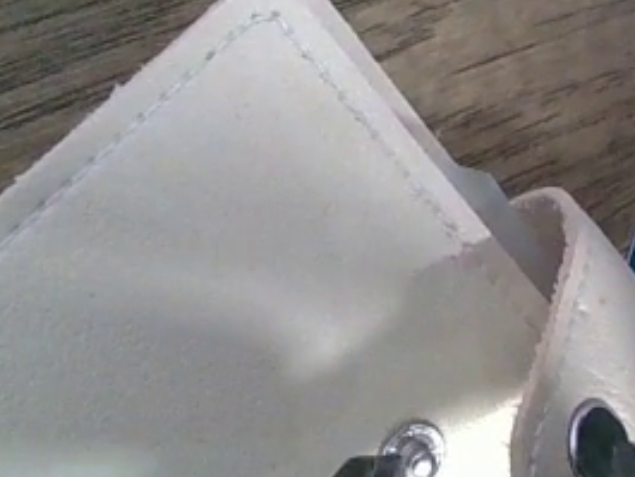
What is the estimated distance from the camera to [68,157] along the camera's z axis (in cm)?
9.6

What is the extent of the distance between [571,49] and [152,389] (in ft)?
0.240

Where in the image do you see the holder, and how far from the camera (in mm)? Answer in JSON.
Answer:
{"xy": [137, 375], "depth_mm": 101}

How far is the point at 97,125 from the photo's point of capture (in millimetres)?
95

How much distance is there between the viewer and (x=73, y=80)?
0.112m

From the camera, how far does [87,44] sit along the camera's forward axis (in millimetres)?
112

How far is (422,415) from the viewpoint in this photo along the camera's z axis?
0.109 m

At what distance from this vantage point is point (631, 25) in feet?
0.434

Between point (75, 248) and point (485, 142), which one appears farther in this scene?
point (485, 142)

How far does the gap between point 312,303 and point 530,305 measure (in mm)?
26

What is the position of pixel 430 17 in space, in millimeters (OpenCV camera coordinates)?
(15, -29, 123)

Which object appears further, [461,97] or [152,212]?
[461,97]

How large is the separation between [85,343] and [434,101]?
2.13 inches

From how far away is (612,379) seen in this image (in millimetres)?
102

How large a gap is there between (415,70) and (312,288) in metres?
0.036

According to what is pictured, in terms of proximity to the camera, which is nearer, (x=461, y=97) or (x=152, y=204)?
(x=152, y=204)

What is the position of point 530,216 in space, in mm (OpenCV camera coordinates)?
(28, -3, 121)

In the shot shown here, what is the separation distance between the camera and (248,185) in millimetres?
99
